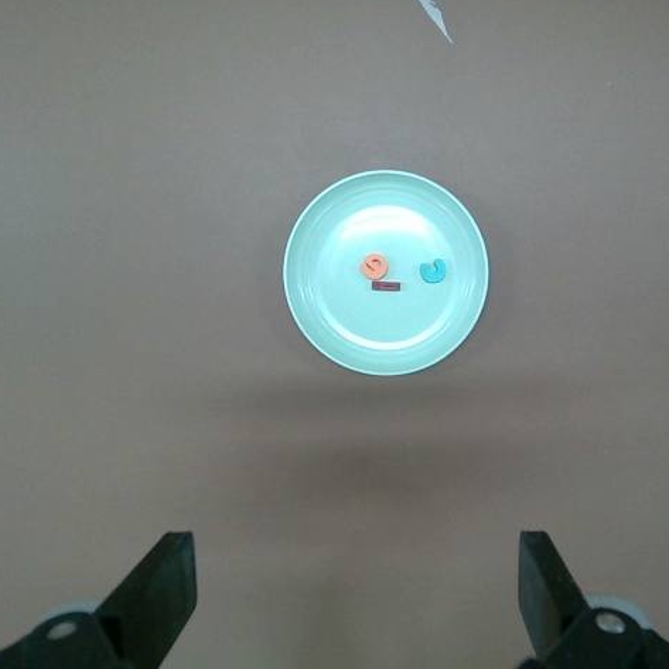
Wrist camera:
What's the left-right and up-down distance between where the gripper is pointing and the green plate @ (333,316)? Reply in plain English.
5.1 centimeters to the left and 4.8 centimeters up to line up with the green plate.
How far forward of the tool tip is the green plate, along the tool axis? Reply in plain English.
I'd say 39.1 centimeters.
